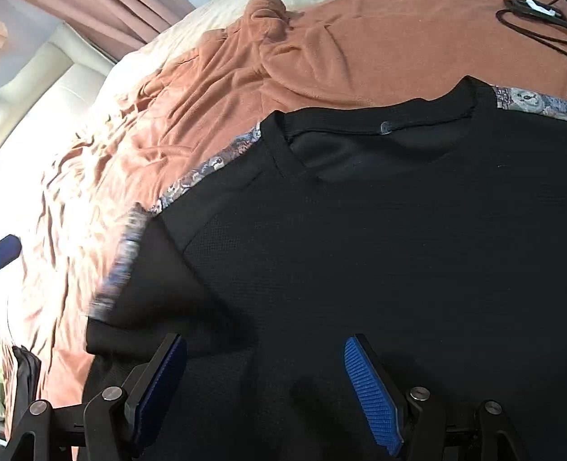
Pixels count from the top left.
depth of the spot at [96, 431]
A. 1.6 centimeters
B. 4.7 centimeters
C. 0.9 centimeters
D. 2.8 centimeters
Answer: B.
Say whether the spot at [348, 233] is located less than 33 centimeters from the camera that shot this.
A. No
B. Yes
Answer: B.
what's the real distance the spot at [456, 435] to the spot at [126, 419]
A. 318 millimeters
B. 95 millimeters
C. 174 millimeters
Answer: B.
